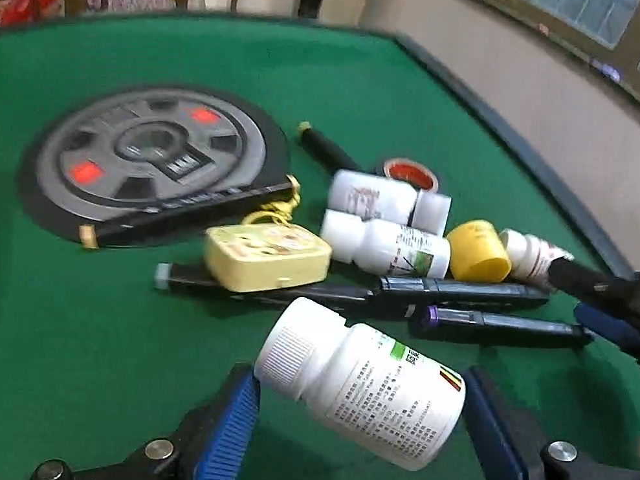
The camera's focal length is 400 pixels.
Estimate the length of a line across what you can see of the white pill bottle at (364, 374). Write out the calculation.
Physical size ≈ 2.8 cm
Edge pixels: (335, 429), (386, 335)
Size in the image = √((386 − 335)² + (429 − 335)²) = 107 px
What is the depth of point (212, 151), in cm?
29.9
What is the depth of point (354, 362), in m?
0.092
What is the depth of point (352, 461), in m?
0.175
